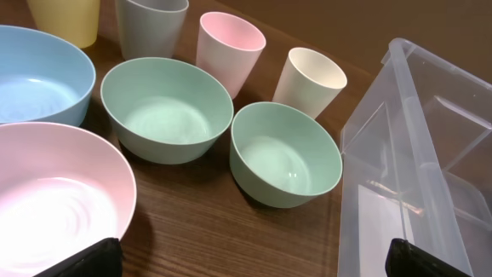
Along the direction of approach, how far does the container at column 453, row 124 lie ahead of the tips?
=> 11.0 in.
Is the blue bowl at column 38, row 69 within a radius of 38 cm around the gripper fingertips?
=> Yes.
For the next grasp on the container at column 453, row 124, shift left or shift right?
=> Right.
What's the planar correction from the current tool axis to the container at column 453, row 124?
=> 10.4 in right, 2.2 in down.
